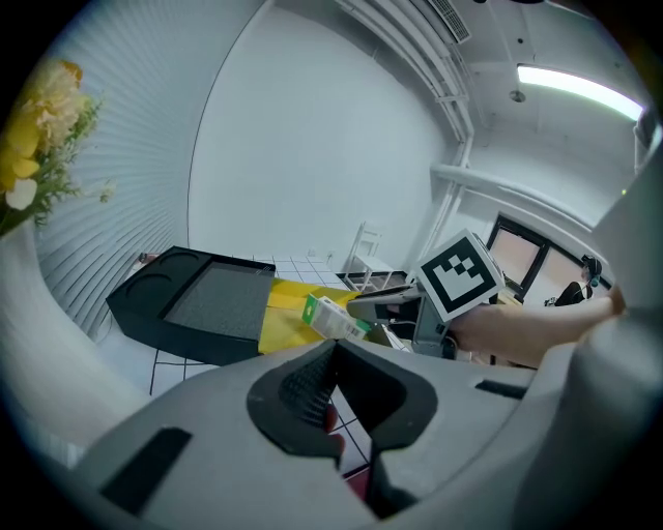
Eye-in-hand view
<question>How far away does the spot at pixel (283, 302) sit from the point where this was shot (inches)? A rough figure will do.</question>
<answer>About 14 in</answer>
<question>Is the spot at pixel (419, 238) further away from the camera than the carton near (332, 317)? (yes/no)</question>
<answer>Yes</answer>
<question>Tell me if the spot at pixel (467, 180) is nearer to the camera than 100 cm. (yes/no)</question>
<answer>No</answer>
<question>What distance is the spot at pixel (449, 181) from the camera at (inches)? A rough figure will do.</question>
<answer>About 83 in</answer>
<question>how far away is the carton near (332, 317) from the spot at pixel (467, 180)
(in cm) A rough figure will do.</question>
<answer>About 275 cm</answer>
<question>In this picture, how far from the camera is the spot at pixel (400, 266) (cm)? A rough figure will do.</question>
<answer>About 283 cm</answer>
